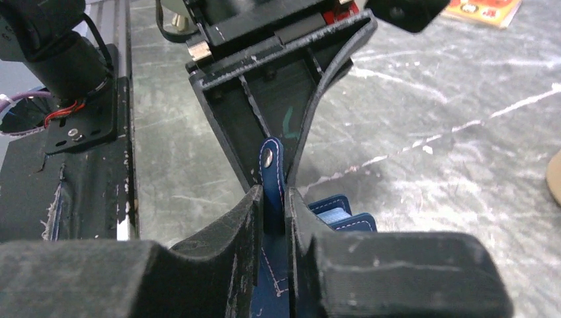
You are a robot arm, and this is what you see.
Input: The point at 138,165 is how far from the camera? (Unit: meters) No need to be exact. Answer in JSON.
Output: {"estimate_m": 0.28}
Input: Find the distance between the point at 250,58 and the point at 200,280. (Unit: meters) No need to be exact. Answer in JSON.
Output: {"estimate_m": 0.11}
Input: From this vantage point, how far off is the point at 133,28? (Unit: meters) No need to be exact. Answer in JSON.
Output: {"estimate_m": 0.46}
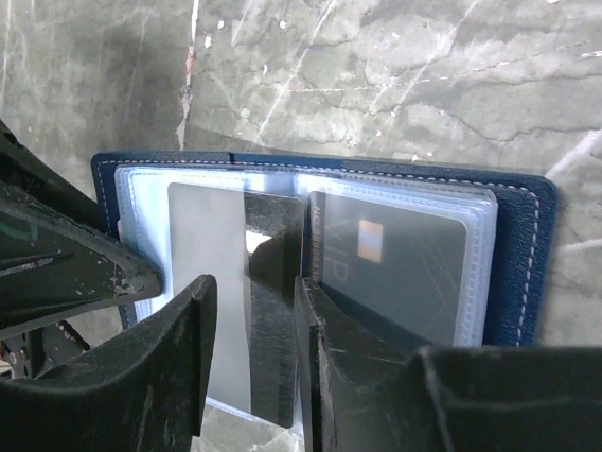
Input: The point at 99,82 is how far from the camera? (Unit: meters) No need to be exact. Answer in JSON.
Output: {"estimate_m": 0.22}
Input: Find the distance between the point at 99,82 and the point at 39,70. (Unit: meters) No need to be exact. Answer in JSON.
Output: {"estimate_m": 0.07}
Input: From this vantage point, how far off is the point at 103,370? (Unit: meters) No need to be exact. Answer in JSON.
Output: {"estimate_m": 0.07}
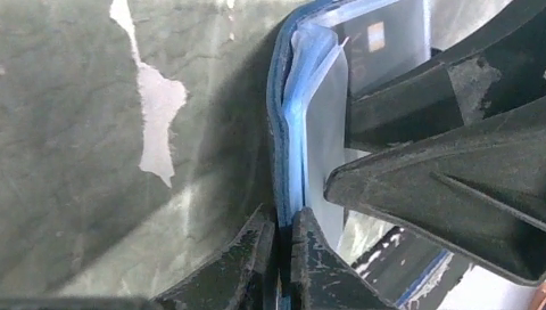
Input: The point at 432,269 is how far from the camera? (Unit: meters) No need to be exact. Answer in JSON.
Output: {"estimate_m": 0.35}
Input: Find the distance between the point at 284,147 and the point at 165,66. (Unit: meters) No need to be exact. Answer in JSON.
Output: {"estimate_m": 0.04}
Input: From this vantage point, how far off is the point at 91,55? (Unit: meters) No need to be exact. Answer in JSON.
Output: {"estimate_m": 0.13}
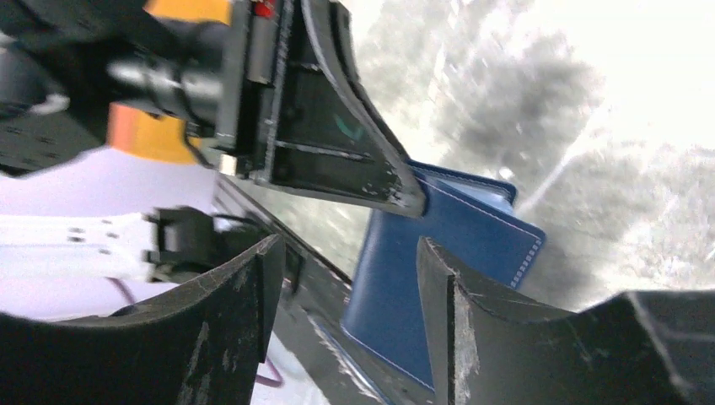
Input: The point at 402,246 is how far from the camera? (Unit: meters) No need to be exact. Answer in JSON.
Output: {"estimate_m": 0.19}
Input: Find the distance between the point at 402,246 and the point at 524,207. (Unit: meters) No need to be exact. Answer in JSON.
Output: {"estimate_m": 0.09}
Input: From this vantage point, how far off is the point at 524,207? (Unit: meters) No need to be exact. Answer in JSON.
Output: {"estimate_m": 0.22}
